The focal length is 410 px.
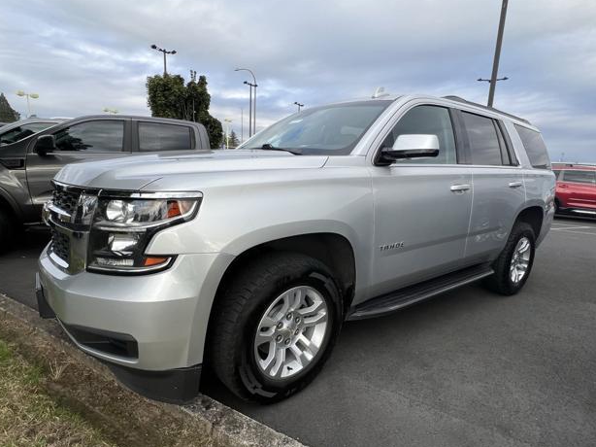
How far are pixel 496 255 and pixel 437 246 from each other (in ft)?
4.12

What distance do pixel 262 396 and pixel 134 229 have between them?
42.6 inches

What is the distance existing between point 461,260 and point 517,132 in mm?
1848

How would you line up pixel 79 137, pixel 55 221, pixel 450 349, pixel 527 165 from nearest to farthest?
pixel 55 221
pixel 450 349
pixel 527 165
pixel 79 137

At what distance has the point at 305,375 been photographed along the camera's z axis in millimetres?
2304

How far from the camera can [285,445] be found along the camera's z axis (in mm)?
1789

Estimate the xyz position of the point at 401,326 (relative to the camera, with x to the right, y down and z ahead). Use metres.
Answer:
(0.87, 0.86, 3.39)

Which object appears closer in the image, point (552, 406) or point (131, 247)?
point (131, 247)

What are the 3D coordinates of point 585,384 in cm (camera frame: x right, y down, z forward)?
(186, 104, 260)

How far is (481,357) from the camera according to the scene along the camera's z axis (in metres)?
2.90

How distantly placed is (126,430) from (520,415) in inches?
81.0

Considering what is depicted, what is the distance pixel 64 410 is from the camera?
2004 mm

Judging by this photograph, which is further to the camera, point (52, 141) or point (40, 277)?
point (52, 141)

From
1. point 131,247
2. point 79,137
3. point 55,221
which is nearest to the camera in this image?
point 131,247

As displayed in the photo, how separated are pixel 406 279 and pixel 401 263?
0.61ft

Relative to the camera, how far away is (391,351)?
116 inches

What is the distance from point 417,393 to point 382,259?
82cm

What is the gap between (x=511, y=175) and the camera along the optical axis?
3.78 metres

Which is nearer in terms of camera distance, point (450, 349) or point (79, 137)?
point (450, 349)

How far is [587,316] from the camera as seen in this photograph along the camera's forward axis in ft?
12.6

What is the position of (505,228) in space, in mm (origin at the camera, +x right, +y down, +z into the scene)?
(1962, 51, 3822)

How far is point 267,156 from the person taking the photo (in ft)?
7.50

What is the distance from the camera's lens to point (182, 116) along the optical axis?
1123 inches
